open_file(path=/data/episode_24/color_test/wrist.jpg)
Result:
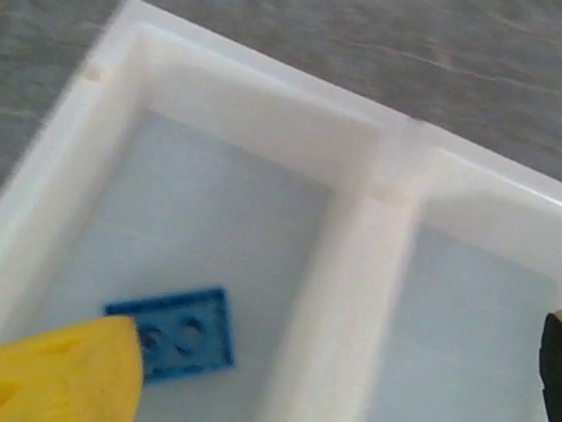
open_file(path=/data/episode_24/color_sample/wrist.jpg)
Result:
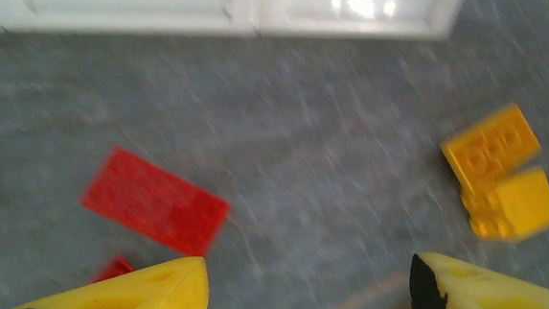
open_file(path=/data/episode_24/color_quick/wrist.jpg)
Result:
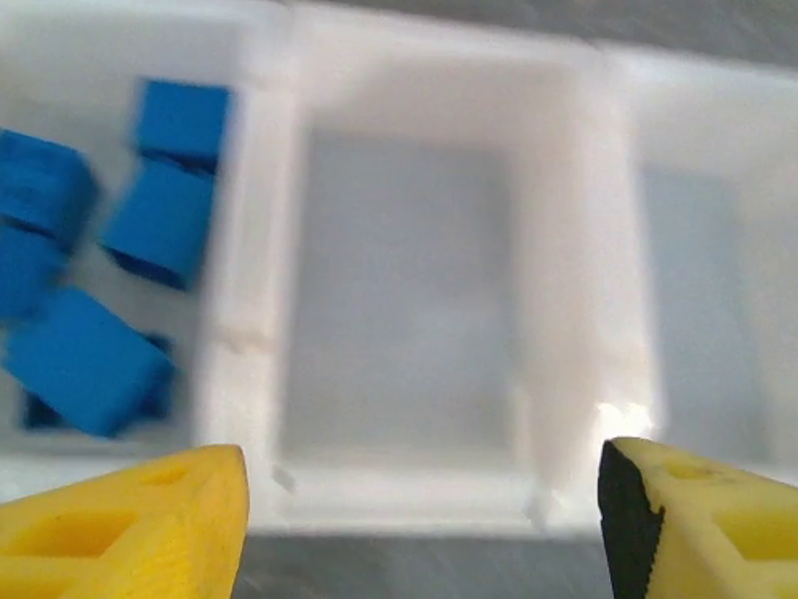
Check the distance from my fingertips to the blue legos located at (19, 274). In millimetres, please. 191
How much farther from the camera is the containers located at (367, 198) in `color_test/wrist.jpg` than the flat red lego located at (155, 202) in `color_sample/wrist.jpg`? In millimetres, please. 35
